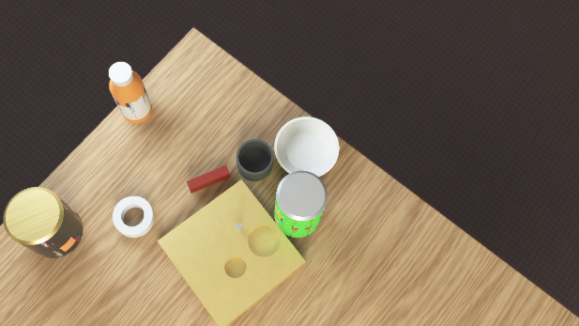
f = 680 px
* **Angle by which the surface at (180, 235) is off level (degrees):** 0
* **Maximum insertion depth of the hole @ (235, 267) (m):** 0.012
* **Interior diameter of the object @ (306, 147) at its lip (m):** 0.088
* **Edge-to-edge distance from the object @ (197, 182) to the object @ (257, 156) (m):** 0.014
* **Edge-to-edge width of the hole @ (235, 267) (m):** 0.029
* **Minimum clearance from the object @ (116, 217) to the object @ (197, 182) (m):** 0.058
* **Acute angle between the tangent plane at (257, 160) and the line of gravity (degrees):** 90
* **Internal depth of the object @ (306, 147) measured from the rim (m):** 0.019
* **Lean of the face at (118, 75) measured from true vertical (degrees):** 90
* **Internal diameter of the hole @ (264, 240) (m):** 0.044
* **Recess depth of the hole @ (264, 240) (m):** 0.007
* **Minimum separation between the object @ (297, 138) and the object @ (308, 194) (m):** 0.016
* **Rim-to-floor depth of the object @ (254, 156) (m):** 0.033
